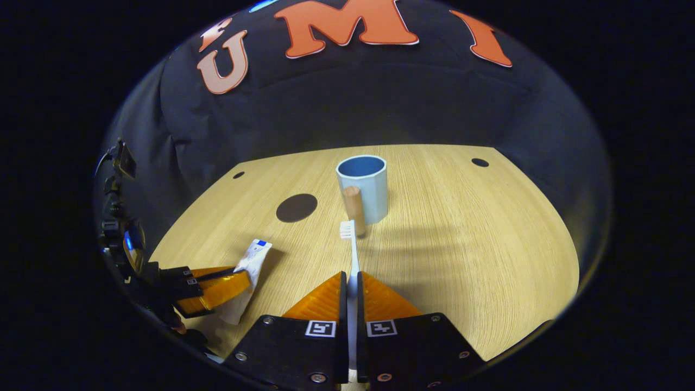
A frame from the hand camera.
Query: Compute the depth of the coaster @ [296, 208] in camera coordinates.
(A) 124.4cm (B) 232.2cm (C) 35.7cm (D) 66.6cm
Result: (C)
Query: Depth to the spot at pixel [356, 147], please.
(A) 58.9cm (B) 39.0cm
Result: (A)
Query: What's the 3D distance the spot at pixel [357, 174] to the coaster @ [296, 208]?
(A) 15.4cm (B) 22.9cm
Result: (A)
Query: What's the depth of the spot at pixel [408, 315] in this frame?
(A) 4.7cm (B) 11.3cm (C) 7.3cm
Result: (C)
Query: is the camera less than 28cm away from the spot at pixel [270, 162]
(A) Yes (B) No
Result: (B)
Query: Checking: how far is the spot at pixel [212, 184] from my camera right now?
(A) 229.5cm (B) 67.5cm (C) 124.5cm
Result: (B)
